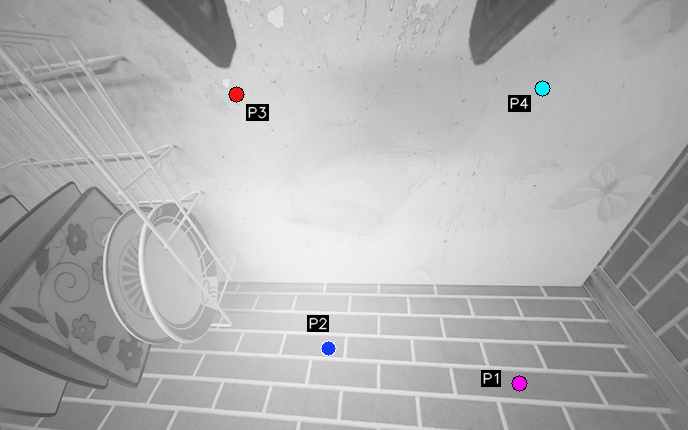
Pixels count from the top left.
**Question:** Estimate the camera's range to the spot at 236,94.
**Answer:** 0.303 m.

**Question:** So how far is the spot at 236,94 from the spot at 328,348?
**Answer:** 0.423 m.

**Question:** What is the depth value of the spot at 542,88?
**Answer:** 0.272 m.

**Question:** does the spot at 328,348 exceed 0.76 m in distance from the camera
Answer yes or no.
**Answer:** No.

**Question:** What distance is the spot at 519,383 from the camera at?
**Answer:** 0.380 m.

